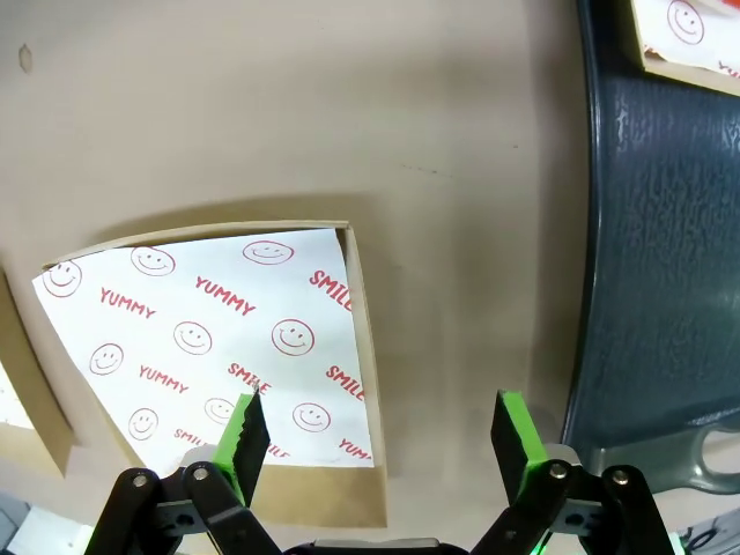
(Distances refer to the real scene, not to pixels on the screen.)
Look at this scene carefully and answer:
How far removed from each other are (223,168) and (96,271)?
6.3 cm

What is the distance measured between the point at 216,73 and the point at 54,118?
0.085m

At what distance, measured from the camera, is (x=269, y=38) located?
12.1 cm

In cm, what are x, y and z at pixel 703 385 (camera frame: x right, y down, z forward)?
(16.3, 4.9, 16.0)

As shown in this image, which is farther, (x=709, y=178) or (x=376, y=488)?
(x=376, y=488)

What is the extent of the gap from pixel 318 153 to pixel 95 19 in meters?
0.114

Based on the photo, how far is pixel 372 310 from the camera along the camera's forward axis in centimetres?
15.9

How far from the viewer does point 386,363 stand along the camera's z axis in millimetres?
169

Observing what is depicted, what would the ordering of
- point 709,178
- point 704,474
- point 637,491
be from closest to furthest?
1. point 637,491
2. point 709,178
3. point 704,474

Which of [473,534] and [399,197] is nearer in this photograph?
[399,197]

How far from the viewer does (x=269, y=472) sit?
0.648ft

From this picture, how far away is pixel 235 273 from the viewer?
143 mm

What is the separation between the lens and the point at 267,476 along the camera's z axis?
197 millimetres

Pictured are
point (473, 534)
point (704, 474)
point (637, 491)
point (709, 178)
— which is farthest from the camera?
point (473, 534)

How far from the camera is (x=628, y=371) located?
0.519 feet

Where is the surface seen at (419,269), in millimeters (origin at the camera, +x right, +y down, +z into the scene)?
(16, -6, 151)

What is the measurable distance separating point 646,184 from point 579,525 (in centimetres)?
11.6

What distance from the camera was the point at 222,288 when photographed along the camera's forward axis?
0.485ft

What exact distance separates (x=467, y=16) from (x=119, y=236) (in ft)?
0.519

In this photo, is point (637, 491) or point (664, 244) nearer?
point (637, 491)

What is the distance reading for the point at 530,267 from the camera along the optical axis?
14.7 centimetres

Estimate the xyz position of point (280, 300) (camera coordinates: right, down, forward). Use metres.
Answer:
(-0.035, 0.005, 0.152)

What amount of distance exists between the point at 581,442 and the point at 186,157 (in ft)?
0.692
